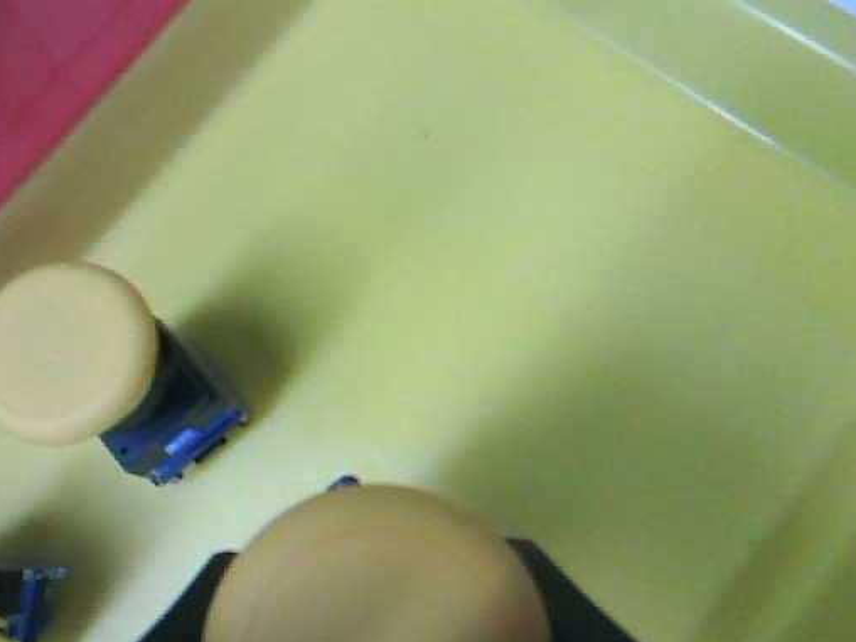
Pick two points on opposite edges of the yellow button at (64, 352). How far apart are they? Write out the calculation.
True span ≈ 3.6 cm
Edges: (24, 273), (103, 430)
Apparent span = √((103 - 24)² + (430 - 273)²) = 176 px
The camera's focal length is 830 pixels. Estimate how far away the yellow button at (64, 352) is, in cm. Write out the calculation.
Depth = focal length × true span / apparent span = 830 × 3.6 / 176 = 17.0 cm
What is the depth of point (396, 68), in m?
0.253
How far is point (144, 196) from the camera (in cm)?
25.3
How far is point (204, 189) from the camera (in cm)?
25.1
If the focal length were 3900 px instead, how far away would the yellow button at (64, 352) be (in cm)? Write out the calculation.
Depth = focal length × true span / apparent span = 3900 × 3.6 / 176 = 79.8 cm
